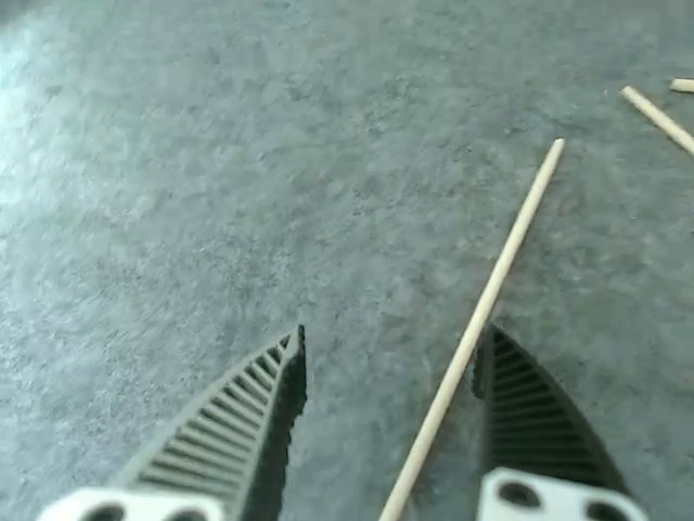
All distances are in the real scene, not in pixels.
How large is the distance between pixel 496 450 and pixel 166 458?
5.8cm

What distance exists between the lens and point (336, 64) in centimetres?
28.2

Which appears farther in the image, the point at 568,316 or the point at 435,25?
the point at 435,25

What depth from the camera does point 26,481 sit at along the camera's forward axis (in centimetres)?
19.1

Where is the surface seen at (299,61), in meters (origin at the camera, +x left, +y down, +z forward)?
(0.026, -0.116, 0.285)

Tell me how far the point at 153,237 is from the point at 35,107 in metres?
0.12

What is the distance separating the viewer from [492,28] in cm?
28.9

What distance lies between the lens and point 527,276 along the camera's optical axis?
0.22 m

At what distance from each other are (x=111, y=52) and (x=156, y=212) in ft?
0.41

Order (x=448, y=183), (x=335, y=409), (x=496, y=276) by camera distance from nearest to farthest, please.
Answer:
1. (x=335, y=409)
2. (x=496, y=276)
3. (x=448, y=183)

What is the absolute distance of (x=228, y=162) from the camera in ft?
0.84

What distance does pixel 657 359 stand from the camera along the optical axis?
19.8cm

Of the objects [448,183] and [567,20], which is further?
[567,20]

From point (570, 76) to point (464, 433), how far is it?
0.20 meters

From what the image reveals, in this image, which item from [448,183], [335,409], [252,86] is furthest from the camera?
[252,86]

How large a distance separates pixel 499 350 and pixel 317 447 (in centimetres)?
10.0

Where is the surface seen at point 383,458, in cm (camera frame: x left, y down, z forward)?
(-1.5, 7.5, 18.8)

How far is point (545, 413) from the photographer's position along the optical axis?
0.316ft

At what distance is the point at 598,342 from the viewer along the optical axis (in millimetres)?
203

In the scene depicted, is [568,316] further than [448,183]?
No

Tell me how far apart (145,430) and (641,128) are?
0.27m

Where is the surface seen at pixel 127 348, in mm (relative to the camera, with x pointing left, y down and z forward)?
(94, 38, 213)

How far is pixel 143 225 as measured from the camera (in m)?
0.24
